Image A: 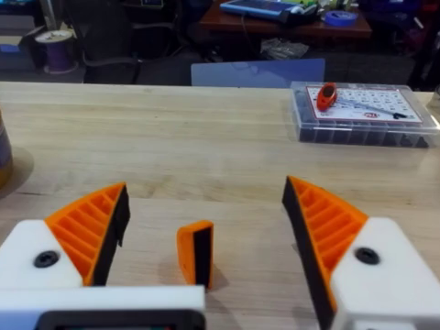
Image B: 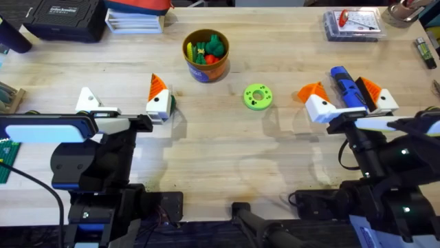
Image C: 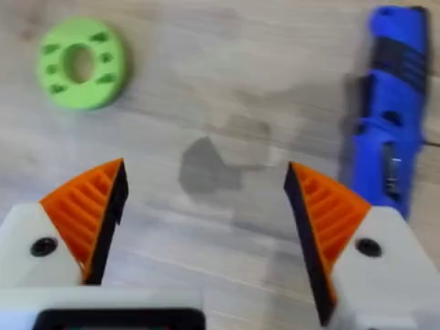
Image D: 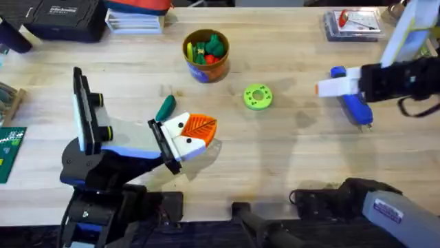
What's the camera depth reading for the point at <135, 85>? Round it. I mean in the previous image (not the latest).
Looks like 0.3 m.
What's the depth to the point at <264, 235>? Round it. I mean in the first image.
Somewhere near 0.4 m.
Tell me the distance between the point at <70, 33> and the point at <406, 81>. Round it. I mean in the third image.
0.3 m
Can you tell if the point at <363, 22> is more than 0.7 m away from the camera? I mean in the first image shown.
yep
